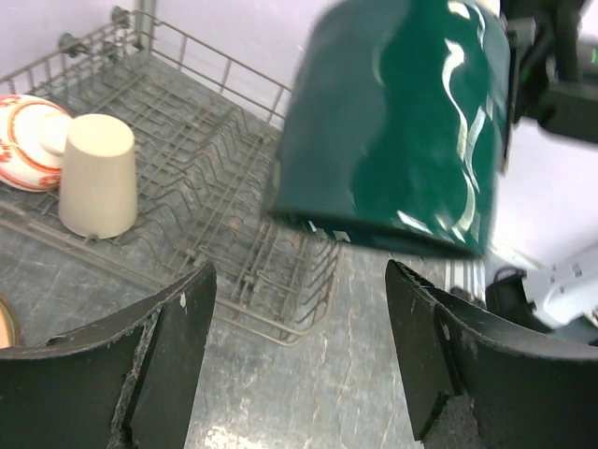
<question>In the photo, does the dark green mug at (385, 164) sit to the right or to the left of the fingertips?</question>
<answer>right</answer>
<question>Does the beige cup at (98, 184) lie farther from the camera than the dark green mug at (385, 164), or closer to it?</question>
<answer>farther</answer>
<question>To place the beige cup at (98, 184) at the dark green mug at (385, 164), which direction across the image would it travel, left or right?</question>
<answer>right</answer>
